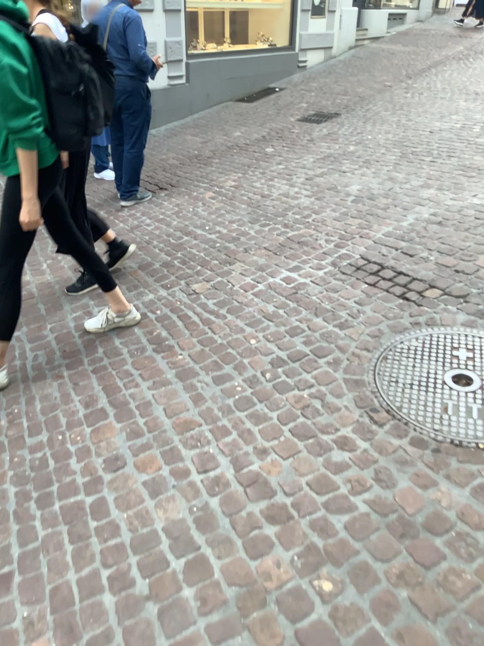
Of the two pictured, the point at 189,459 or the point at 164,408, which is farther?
the point at 164,408

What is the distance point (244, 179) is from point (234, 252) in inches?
62.0

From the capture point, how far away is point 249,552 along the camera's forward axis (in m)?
1.60

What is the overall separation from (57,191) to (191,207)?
7.08ft

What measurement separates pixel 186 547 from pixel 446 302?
71.7 inches

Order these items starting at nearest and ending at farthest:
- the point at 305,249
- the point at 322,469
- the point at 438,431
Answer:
the point at 322,469
the point at 438,431
the point at 305,249

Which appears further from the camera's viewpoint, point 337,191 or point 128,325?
point 337,191

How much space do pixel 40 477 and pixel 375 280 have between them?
78.0 inches

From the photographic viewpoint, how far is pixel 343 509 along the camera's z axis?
5.61ft

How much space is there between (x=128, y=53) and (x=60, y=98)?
88.1 inches

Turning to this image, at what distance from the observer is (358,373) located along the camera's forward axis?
2314 millimetres

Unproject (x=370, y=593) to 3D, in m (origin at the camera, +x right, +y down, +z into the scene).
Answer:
(0.36, 0.76, 1.47)

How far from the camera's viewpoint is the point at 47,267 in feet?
11.3

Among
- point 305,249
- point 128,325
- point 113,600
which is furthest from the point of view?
point 305,249

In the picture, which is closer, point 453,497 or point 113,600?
point 113,600

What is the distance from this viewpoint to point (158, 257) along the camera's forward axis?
11.6 ft

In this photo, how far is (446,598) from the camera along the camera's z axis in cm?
143

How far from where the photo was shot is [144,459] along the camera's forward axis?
1.96 metres

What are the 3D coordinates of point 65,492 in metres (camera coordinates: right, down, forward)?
(-0.61, 0.61, 1.86)

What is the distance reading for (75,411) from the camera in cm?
224

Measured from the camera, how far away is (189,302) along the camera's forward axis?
2967mm

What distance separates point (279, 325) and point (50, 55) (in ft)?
5.01

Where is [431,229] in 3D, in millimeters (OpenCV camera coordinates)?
(1236, -561, 3465)
